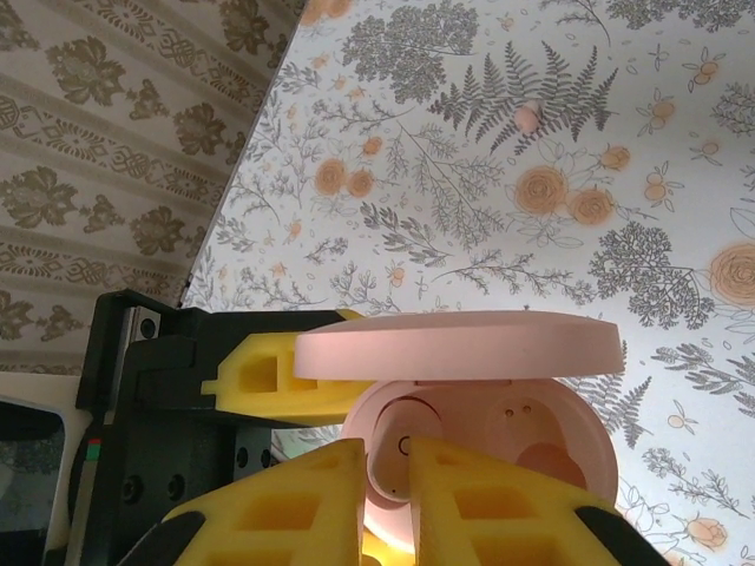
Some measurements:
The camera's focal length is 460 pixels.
Question: Is the claim 'the earbud at pixel [405, 419] is nearer the camera than the lid' false?
Answer: yes

Question: Does `assert z(the lid) >= z(the earbud at pixel [405, 419])` pass, with z the distance along the camera's optical axis?
Answer: no

